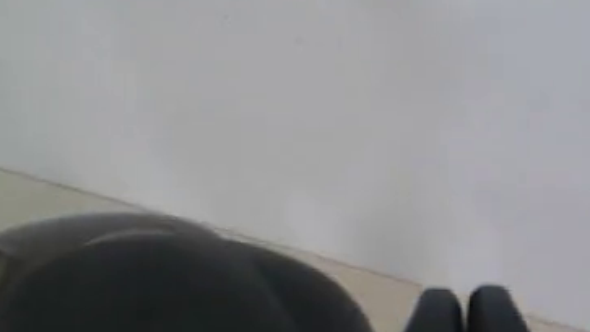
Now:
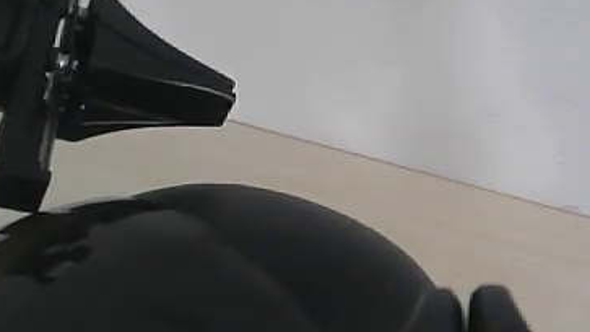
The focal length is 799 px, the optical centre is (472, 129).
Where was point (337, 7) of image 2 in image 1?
[310, 115]
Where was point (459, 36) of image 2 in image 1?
[417, 142]
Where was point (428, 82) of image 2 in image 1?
[390, 184]
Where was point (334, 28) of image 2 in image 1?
[306, 134]
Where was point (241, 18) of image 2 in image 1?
[223, 125]
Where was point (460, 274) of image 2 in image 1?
out of view
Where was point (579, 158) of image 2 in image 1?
[526, 255]
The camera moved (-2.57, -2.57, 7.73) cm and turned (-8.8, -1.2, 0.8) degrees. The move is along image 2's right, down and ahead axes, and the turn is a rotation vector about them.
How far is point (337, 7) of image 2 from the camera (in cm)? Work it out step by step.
Same point in image 1: (310, 115)
Lens distortion: small
Without the rotation = (310, 115) rotated by (8.8, 1.2, -0.8) degrees = (324, -7)
Shift in y = -7 - 7 = -14 px
Pixels from centre = -7 - 129 = -136 px
Depth = (focal length · move down - pixels from centre · move ahead) / shift = (799 · (-2.57) - (-136) · 7.73) / (-14) = (-2053.43 - (-1051.28)) / (-14) = -1002.15 / (-14) = 71.6 cm
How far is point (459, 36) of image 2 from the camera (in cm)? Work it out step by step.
Same point in image 1: (417, 142)
Lens distortion: small
Without the rotation = (417, 142) rotated by (8.8, 1.2, -0.8) degrees = (433, 19)
Shift in x = 433 - 459 = -26 px
Pixels from centre = 433 - 472 = -39 px
Depth = (focal length · move right - pixels from centre · move ahead) / shift = (799 · (-2.57) - (-39) · 7.73) / (-26) = (-2053.43 - (-301.47)) / (-26) = -1751.96 / (-26) = 67.4 cm
